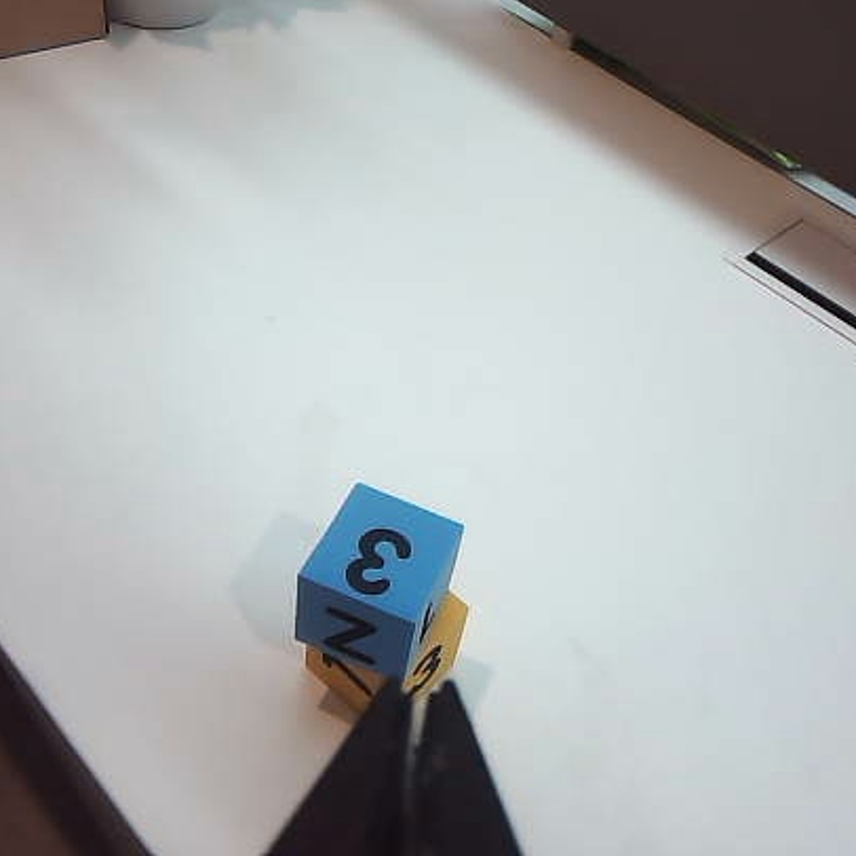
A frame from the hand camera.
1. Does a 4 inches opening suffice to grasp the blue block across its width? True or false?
True
